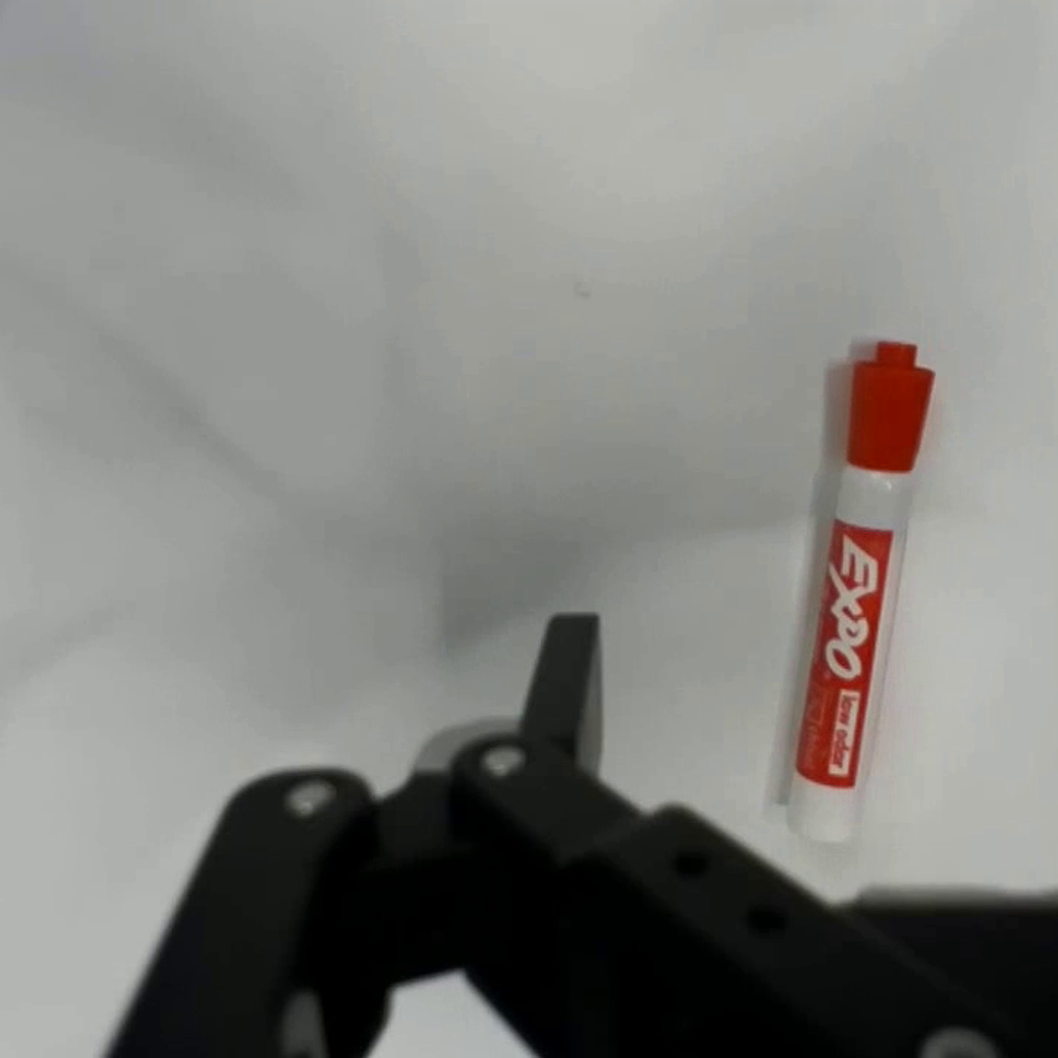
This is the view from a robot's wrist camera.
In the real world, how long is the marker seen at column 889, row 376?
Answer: 126 mm.
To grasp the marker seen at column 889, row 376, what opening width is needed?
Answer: 17 mm.
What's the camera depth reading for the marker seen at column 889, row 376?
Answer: 241 mm.
